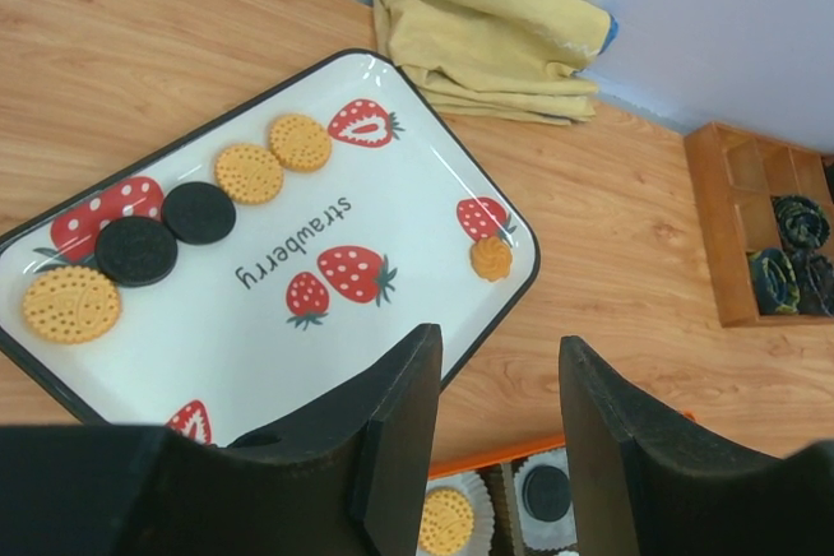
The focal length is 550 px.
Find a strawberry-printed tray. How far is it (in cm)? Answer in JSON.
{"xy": [281, 306], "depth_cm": 40.5}
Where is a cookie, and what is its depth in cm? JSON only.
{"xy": [70, 297], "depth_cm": 33.1}
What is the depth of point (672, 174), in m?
0.707
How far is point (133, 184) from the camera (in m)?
0.370
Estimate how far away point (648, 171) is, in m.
0.683
